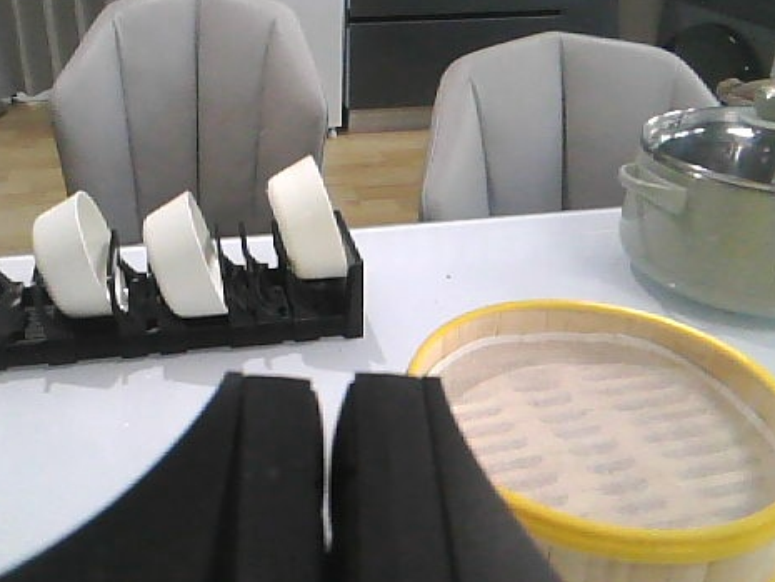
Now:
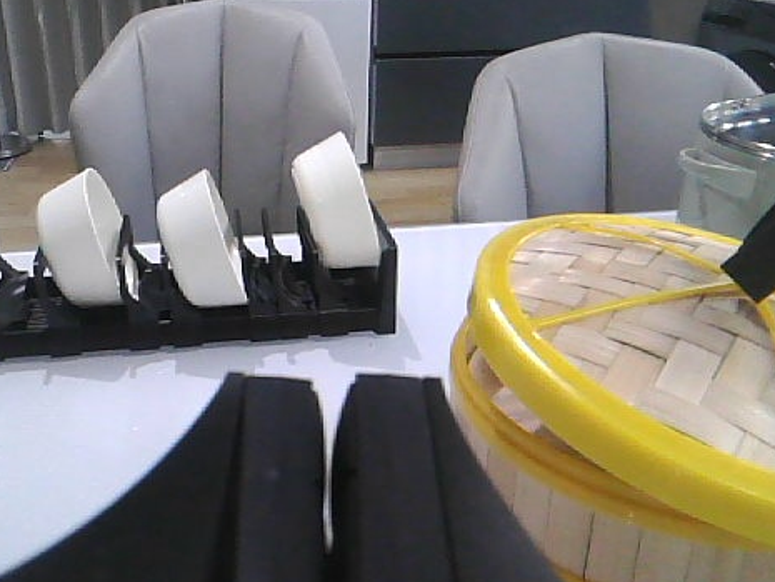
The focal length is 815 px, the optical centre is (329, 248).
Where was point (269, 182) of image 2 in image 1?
[244, 166]
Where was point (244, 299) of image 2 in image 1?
[224, 309]
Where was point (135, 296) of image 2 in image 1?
[124, 306]
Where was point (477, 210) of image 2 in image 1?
[441, 207]
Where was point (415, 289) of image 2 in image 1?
[381, 292]
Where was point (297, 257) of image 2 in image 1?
[273, 264]
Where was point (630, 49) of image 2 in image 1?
[587, 49]
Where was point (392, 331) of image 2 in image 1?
[360, 335]
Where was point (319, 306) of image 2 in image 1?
[292, 313]
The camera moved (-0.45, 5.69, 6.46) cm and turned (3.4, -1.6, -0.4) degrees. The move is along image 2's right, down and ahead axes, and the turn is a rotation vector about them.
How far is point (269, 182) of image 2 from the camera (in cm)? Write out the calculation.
In image 1: (244, 166)
Lens distortion: small
Without the rotation = (244, 166) rotated by (-3.4, 1.6, 0.4) degrees = (268, 214)
Disparity in y = 214 - 182 = 32 px
Pixels from centre = 214 - 248 = -34 px
Depth = (focal length · move down - pixels from centre · move ahead) / disparity = (815 · 5.69 - (-34) · 6.46) / 32 = (4637.35 - (-219.64)) / 32 = 4856.99 / 32 = 151.8 cm
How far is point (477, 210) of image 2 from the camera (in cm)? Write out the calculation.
In image 1: (441, 207)
Lens distortion: small
Without the rotation = (441, 207) rotated by (-3.4, 1.6, 0.4) degrees = (464, 256)
Disparity in y = 256 - 210 = 46 px
Pixels from centre = 256 - 248 = 8 px
Depth = (focal length · move down - pixels from centre · move ahead) / disparity = (815 · 5.69 - 8 · 6.46) / 46 = (4637.35 - 51.68) / 46 = 4585.67 / 46 = 99.7 cm
